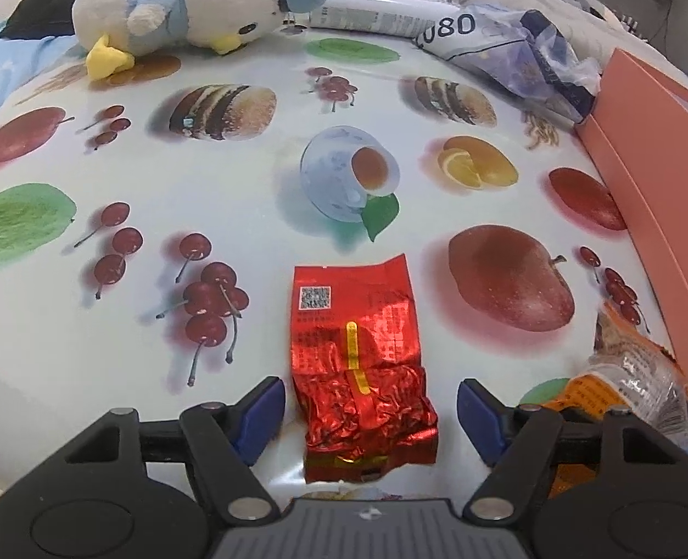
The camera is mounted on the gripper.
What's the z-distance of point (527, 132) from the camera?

about 362 mm

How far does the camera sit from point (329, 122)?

about 306 mm

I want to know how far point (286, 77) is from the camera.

about 348 mm

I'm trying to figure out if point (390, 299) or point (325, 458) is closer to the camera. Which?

point (325, 458)

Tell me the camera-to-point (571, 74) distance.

about 366 mm

